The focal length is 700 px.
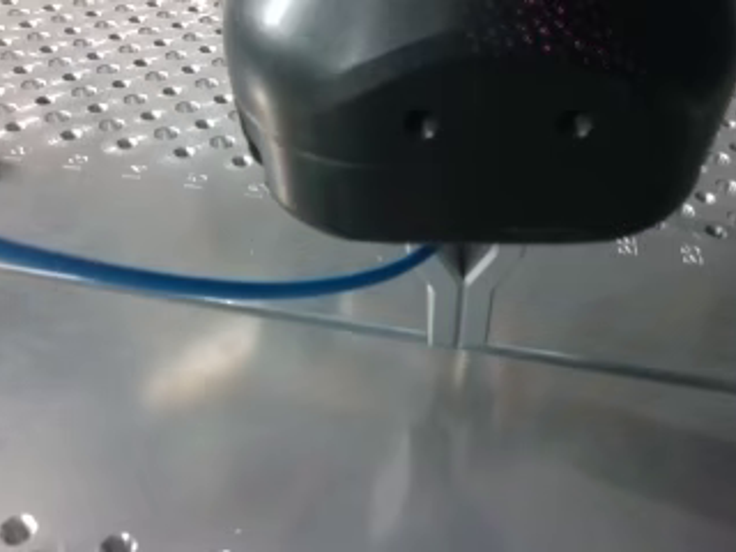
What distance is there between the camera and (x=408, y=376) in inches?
6.78

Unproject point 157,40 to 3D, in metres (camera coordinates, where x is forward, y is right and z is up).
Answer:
(0.310, -0.090, 0.101)

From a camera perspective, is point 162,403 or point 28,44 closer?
point 162,403

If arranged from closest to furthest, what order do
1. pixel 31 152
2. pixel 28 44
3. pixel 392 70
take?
pixel 392 70 < pixel 31 152 < pixel 28 44

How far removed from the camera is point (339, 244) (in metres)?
0.21

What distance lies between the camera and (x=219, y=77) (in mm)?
286

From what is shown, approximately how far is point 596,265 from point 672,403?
0.05 meters

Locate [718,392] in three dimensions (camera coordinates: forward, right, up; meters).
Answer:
(0.173, 0.089, -0.029)

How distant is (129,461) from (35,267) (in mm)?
72

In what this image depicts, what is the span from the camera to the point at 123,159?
0.24 m

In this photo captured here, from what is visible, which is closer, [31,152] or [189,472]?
[189,472]

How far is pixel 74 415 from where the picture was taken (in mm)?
159

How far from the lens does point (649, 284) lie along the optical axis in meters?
0.20

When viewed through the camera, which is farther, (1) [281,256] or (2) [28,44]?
(2) [28,44]

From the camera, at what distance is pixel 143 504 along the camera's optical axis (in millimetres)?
143

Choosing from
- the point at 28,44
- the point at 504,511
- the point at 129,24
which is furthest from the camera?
the point at 129,24

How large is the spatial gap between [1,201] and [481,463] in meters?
0.16

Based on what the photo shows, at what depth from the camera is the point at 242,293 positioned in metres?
0.19

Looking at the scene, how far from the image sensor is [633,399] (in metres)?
0.17

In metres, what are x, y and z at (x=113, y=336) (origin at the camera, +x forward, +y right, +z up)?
(0.178, -0.063, -0.015)

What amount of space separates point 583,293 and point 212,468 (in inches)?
4.45

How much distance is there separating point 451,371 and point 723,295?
9.0 cm

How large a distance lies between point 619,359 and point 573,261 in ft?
0.13
